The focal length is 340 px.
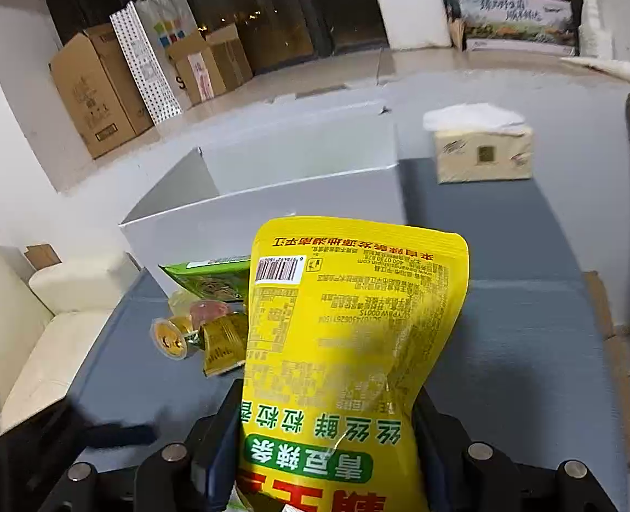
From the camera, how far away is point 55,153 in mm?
758

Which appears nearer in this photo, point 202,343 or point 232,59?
point 202,343

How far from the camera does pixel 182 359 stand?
1.013ft

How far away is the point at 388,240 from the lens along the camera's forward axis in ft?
0.342

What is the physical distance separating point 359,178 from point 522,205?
0.791 ft

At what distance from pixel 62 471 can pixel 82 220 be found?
0.917 m

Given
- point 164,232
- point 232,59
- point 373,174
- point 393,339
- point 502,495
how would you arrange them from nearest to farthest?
1. point 502,495
2. point 393,339
3. point 373,174
4. point 164,232
5. point 232,59

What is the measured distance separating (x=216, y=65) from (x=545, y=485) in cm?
100.2

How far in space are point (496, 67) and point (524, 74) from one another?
0.054 metres

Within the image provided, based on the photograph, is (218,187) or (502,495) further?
(218,187)

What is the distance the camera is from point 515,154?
36.6 cm

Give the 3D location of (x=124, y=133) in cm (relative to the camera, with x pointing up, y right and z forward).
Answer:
(37.4, -54.9, 82.6)

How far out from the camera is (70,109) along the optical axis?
0.773 m

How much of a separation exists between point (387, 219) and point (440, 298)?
177 mm

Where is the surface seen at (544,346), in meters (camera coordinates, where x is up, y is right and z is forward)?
(-0.065, 0.180, 0.213)

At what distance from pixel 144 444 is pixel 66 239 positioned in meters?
0.974

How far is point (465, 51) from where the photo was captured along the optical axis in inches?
24.48

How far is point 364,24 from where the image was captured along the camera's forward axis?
0.862 meters

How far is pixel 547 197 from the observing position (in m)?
0.530

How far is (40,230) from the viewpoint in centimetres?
90.0

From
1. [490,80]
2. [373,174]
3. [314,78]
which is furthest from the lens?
[314,78]

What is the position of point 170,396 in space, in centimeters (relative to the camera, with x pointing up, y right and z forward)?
(-12.8, -13.8, 27.7)

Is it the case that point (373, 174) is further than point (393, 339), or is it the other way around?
point (373, 174)
